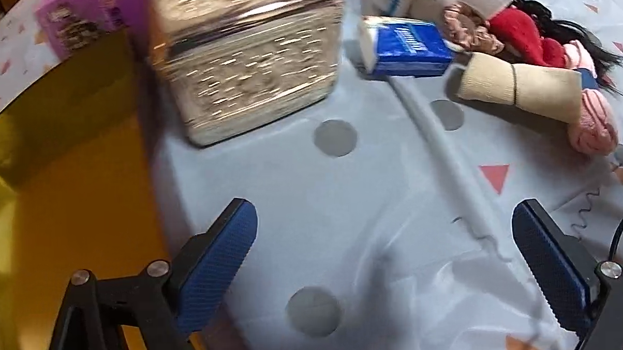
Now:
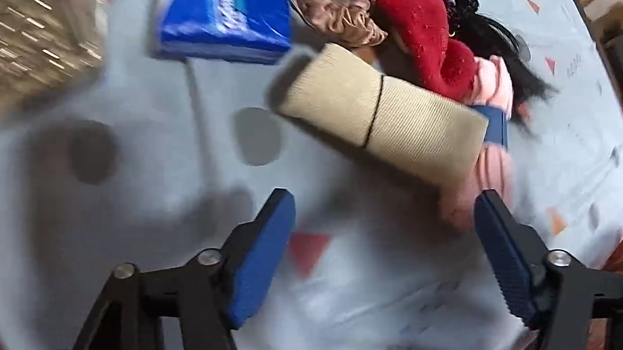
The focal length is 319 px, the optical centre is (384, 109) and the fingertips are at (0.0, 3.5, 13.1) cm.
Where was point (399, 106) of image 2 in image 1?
[527, 75]
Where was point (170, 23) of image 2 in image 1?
[381, 51]
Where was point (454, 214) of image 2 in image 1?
[580, 137]
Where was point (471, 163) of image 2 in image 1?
[579, 99]
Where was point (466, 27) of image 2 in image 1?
[548, 29]
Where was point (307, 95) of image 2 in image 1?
[472, 81]
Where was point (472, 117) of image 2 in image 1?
[571, 72]
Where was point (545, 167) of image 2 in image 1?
out of view
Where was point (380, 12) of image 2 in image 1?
[494, 30]
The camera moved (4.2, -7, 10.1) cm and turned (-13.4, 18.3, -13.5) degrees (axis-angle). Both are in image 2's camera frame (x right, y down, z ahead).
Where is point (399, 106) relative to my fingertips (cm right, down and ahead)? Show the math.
Same point in image 1: (527, 75)
Lens distortion: small
Corrected for the turn = (527, 75) rotated by (13.4, -18.3, 13.5) degrees = (433, 25)
Parallax in y = 25 - 106 = -81 px
Pixels from centre = 25 - 109 = -84 px
Depth = (focal length · move down - pixels from centre · move ahead) / parallax = (319 · (-7) - (-84) · 10.1) / (-81) = (-2233 - (-848.4)) / (-81) = -1384.6 / (-81) = 17.1 cm
Right of the camera = (x - centre x) · depth / focal length = (399 - 384) · 17.1 / 319 = 0.8 cm
Down from the camera = (y - centre y) · depth / focal length = (106 - 109) · 17.1 / 319 = -0.2 cm
From the fingertips = (right, down, depth) - fingertips = (0.8, -0.2, 17.1) - (0.0, 3.5, 13.1) = (0.8, -3.7, 4.0) cm
Between the fingers? no
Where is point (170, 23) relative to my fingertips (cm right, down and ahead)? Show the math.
Same point in image 1: (381, 51)
Lens distortion: too large to triangulate
Estimated depth ≈ 12.5 cm
Right of the camera ≈ -10.4 cm
Down from the camera ≈ -4.2 cm
From the fingertips = (right, down, depth) - fingertips = (-10.4, -4.2, 12.5) - (0.0, 3.5, 13.1) = (-10.4, -7.7, -0.6) cm
Between the fingers? no
